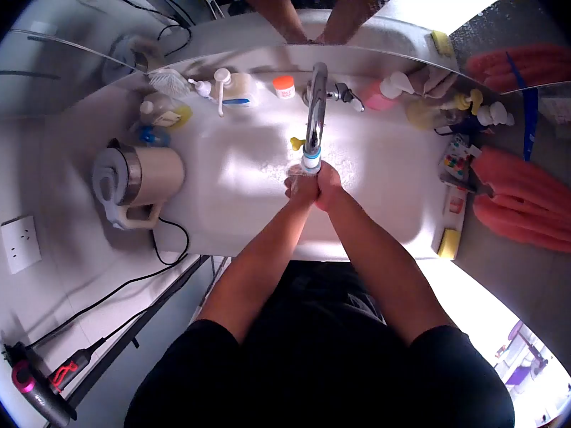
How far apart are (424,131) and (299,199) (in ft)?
1.342

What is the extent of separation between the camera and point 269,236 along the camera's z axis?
0.404 metres

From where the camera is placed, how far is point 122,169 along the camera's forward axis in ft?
1.077

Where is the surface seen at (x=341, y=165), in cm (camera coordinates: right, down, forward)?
(17.7, -15.5, 66.8)

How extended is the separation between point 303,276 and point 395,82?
0.487 metres

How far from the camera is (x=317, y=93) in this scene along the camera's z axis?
0.917 ft

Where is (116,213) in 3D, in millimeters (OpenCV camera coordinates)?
(-342, -4, 348)

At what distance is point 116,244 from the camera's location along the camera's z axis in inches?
17.00

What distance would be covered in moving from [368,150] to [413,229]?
0.902ft

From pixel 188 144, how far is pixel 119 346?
0.594 m

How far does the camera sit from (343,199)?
1.506ft

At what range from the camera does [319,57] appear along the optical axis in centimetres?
38.4

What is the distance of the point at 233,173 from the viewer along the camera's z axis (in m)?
0.674

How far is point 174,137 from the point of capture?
54.3 cm

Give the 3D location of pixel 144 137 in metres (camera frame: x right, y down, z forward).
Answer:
(-0.358, -0.197, 0.448)

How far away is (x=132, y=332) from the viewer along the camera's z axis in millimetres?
438
